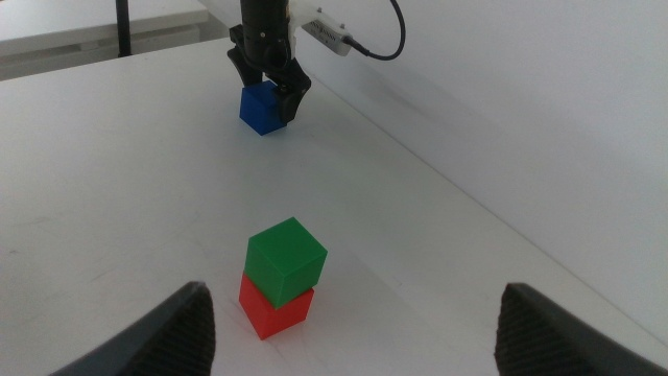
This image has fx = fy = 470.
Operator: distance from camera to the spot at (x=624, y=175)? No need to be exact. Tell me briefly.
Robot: I'd say 54 centimetres.
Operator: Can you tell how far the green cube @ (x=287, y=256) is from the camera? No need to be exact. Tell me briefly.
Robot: Estimated at 40 centimetres.
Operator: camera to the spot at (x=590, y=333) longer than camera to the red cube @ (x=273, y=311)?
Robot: no
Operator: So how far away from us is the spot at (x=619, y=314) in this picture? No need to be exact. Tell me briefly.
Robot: Maybe 59 centimetres.
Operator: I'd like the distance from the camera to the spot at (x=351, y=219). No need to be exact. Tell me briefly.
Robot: Maybe 59 centimetres.
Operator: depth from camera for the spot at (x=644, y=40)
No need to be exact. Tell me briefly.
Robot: Somewhere near 48 centimetres.
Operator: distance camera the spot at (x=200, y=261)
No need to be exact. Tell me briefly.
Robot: It's 50 centimetres away.
